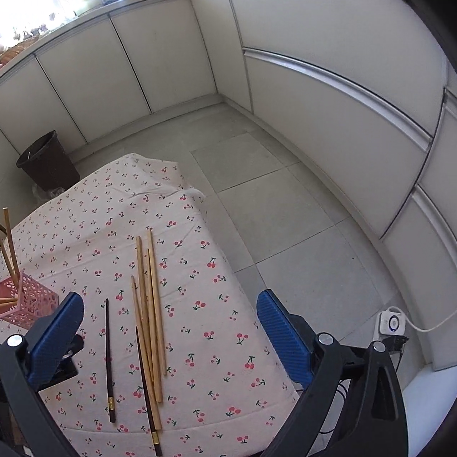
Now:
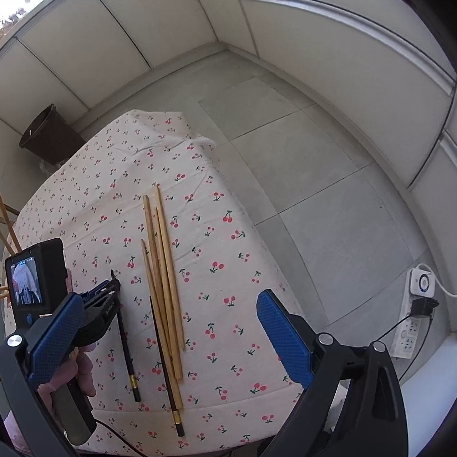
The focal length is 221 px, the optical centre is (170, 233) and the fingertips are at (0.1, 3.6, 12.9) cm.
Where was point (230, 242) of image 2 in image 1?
[212, 285]
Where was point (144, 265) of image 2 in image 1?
[132, 298]
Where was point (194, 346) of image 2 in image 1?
[174, 373]
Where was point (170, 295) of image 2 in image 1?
[155, 327]
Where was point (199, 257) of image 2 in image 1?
[184, 296]
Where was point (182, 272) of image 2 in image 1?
[168, 308]
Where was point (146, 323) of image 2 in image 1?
[131, 351]
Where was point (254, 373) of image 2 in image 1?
[230, 398]
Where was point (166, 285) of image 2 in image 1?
[152, 318]
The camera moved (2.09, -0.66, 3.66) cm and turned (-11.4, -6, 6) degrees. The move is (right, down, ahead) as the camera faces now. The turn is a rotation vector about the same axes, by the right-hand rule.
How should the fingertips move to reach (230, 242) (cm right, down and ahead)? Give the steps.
Match in image 1: (212, 285)
Lens distortion: small
Without the rotation = (212, 285) rotated by (11.4, 6, -6) degrees = (238, 235)
Shift in x = 238 - 230 = 8 px, too small to triangulate
Depth ~ 26.1 cm
Right of the camera = (x - centre x) * depth / focal length = (230 - 170) * 26.1 / 221 = 7.1 cm
Down from the camera = (y - centre y) * depth / focal length = (242 - 233) * 26.1 / 221 = 1.1 cm
From the fingertips = (right, down, depth) - fingertips = (7.1, 1.1, 26.1) - (0.1, 3.6, 12.9) = (7.0, -2.5, 13.2) cm
If I closed now, would that point be between the fingertips? no
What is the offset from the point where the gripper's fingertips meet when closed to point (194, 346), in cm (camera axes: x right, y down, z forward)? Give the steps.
Match in image 1: (174, 373)
Lens distortion: too large to triangulate
Depth ~ 23.4 cm
Right of the camera ~ 2.7 cm
Down from the camera ~ 13.2 cm
From the fingertips = (right, down, depth) - fingertips = (2.7, 13.2, 23.4) - (0.1, 3.6, 12.9) = (2.6, 9.6, 10.5) cm
If I closed now, would that point be between the fingertips? no
